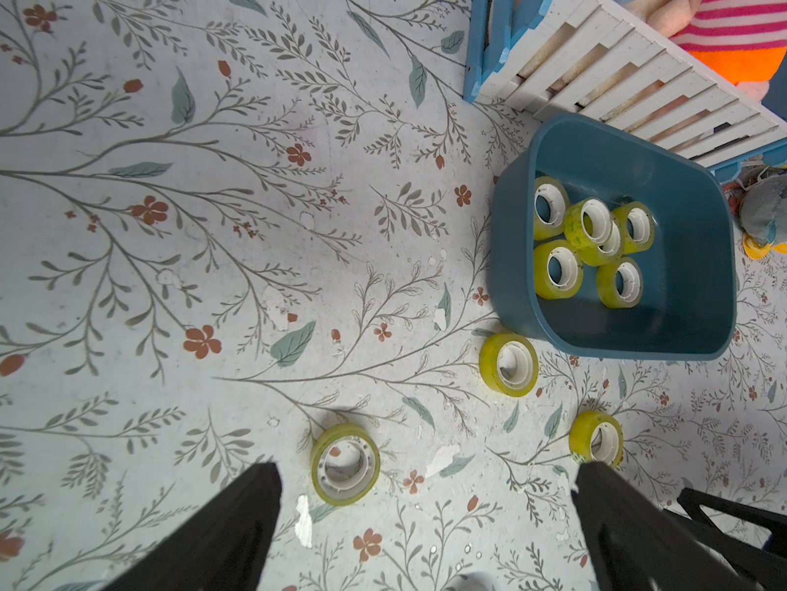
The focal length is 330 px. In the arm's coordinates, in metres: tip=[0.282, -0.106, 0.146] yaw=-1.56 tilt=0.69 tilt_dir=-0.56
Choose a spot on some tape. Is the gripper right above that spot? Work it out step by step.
Tape: at (347, 460)
Where the gripper would land: (351, 390)
Gap right in the image ~ -0.002 m
Gap up in the image ~ -0.044 m
Image right, in the arm's axes = (cos(yaw), sin(yaw)) = (cos(-1.56), sin(-1.56)) = (0.011, -1.000)
Image up, in the arm's axes = (-sin(yaw), cos(yaw)) = (1.000, 0.011)
Move = gap right * image right + gap up * image up = -0.002 * (0.011, -1.000) + (-0.044) * (1.000, 0.011) = (-0.044, 0.002) m
Target = tip + move = (0.282, -0.106) + (-0.044, 0.002) = (0.238, -0.104) m
Distance to move = sqrt((-0.044)**2 + 0.002**2) = 0.044 m
Lined up (within 0.02 m)? 0.044 >= 0.02, so no
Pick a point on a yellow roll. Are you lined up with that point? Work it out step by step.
Yellow roll: at (595, 438)
Where the gripper would land: (351, 390)
Gap right in the image ~ 0.235 m
Gap up in the image ~ -0.061 m
Image right, in the arm's axes = (cos(yaw), sin(yaw)) = (cos(-1.56), sin(-1.56)) = (0.011, -1.000)
Image up, in the arm's axes = (-sin(yaw), cos(yaw)) = (1.000, 0.011)
Move = gap right * image right + gap up * image up = 0.235 * (0.011, -1.000) + (-0.061) * (1.000, 0.011) = (-0.058, -0.236) m
Target = tip + move = (0.282, -0.106) + (-0.058, -0.236) = (0.224, -0.342) m
Distance to move = sqrt((-0.058)**2 + (-0.236)**2) = 0.243 m
Lined up (within 0.02 m)? 0.243 >= 0.02, so no
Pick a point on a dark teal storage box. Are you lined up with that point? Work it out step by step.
Dark teal storage box: at (605, 165)
Where the gripper would land: (351, 390)
Gap right in the image ~ 0.218 m
Gap up in the image ~ 0.178 m
Image right, in the arm's axes = (cos(yaw), sin(yaw)) = (cos(-1.56), sin(-1.56)) = (0.011, -1.000)
Image up, in the arm's axes = (-sin(yaw), cos(yaw)) = (1.000, 0.011)
Move = gap right * image right + gap up * image up = 0.218 * (0.011, -1.000) + 0.178 * (1.000, 0.011) = (0.180, -0.216) m
Target = tip + move = (0.282, -0.106) + (0.180, -0.216) = (0.462, -0.322) m
Distance to move = sqrt(0.180**2 + (-0.216)**2) = 0.281 m
Lined up (within 0.02 m)? 0.281 >= 0.02, so no
